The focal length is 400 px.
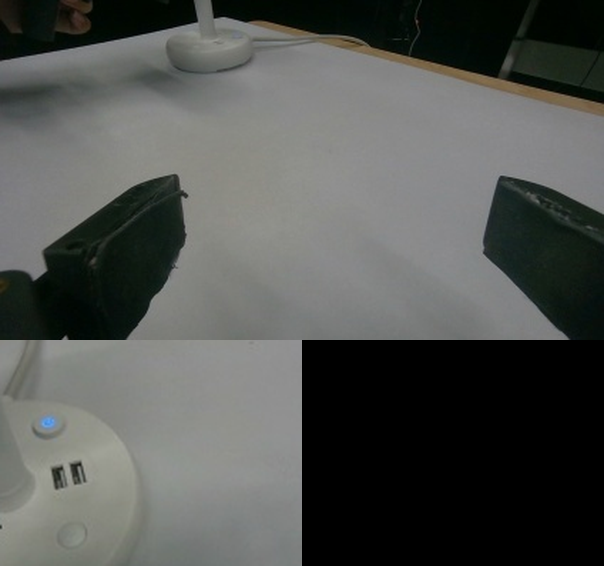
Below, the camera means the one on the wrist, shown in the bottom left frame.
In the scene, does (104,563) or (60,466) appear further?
(60,466)

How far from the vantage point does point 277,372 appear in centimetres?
27.5

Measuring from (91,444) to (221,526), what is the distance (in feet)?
0.249

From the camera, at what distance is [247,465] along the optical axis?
0.743 feet

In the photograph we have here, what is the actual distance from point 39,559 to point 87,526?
0.075ft

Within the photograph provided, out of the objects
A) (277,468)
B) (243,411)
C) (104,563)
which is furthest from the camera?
(243,411)

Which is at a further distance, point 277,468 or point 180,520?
point 277,468

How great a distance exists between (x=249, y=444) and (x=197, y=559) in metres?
0.078

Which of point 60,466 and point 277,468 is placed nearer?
point 60,466

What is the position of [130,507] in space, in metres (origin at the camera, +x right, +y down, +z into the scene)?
(-0.009, 0.023, 0.176)

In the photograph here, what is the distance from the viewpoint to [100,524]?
0.559ft

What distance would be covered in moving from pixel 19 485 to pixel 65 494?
2.0cm

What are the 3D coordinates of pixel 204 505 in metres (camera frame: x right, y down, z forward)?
(0.028, 0.027, 0.210)

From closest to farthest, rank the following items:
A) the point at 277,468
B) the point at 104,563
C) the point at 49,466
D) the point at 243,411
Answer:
the point at 104,563
the point at 49,466
the point at 277,468
the point at 243,411

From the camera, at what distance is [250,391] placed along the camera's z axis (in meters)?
0.263

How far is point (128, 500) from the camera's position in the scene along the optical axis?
178 millimetres

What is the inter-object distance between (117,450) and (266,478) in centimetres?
8.4

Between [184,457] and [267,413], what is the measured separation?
0.065m

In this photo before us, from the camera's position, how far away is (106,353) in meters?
0.286

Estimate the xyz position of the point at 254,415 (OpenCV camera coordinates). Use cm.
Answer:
(6.5, -2.4, 25.0)

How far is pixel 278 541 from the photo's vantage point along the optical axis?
198mm

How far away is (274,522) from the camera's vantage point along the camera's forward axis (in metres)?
0.204

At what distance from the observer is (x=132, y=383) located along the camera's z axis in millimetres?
267
